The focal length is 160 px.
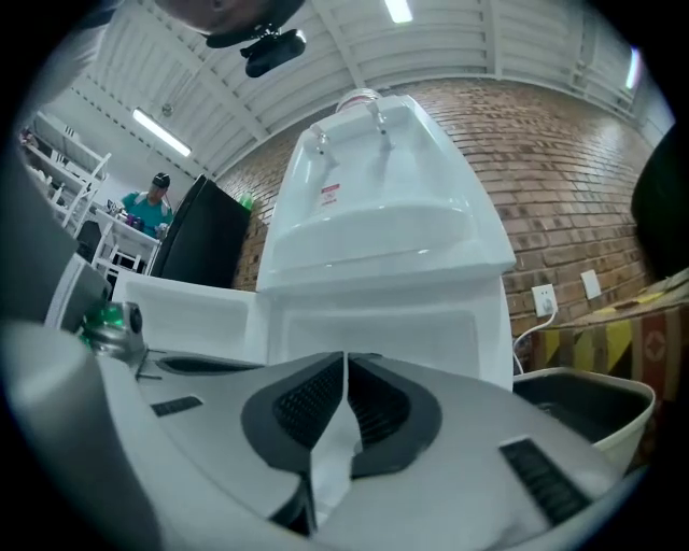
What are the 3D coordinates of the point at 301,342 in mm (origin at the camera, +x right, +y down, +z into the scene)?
(-58, 96, 202)

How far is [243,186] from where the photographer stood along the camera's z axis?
125.6cm

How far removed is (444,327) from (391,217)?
0.393 feet

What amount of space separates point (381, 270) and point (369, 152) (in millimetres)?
244

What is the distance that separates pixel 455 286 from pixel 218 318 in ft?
1.001

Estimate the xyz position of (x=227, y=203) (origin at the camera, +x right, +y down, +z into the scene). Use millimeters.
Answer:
(-684, -388, 783)

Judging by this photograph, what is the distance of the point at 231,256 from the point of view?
32.35 inches

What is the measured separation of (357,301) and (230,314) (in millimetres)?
183

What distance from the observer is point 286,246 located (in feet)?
0.605

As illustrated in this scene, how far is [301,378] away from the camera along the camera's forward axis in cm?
6.5

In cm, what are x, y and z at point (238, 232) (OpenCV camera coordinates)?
(-64.4, -22.7, 86.1)

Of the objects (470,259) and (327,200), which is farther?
(327,200)

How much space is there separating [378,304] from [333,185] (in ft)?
0.682

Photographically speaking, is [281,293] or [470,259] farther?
[281,293]

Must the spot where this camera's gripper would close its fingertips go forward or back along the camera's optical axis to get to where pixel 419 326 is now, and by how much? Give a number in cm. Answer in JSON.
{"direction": "forward", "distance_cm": 4.7}

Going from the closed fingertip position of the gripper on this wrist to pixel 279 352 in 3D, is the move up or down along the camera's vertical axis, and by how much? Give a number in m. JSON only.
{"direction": "down", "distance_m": 0.060}

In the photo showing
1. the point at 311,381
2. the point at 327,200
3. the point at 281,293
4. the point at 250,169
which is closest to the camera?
the point at 311,381

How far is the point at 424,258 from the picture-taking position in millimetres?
126

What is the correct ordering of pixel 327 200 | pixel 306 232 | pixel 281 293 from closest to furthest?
pixel 306 232 → pixel 281 293 → pixel 327 200

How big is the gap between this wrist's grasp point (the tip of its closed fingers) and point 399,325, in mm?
84

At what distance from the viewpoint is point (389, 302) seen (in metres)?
0.169

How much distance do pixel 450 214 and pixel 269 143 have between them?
214.7 centimetres

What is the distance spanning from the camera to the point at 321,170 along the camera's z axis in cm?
28.5

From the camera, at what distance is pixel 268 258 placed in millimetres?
206

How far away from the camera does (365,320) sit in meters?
0.176

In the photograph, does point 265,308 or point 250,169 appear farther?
point 250,169

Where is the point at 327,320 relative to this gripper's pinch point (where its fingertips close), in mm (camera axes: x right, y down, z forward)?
(-15, 8, 87)
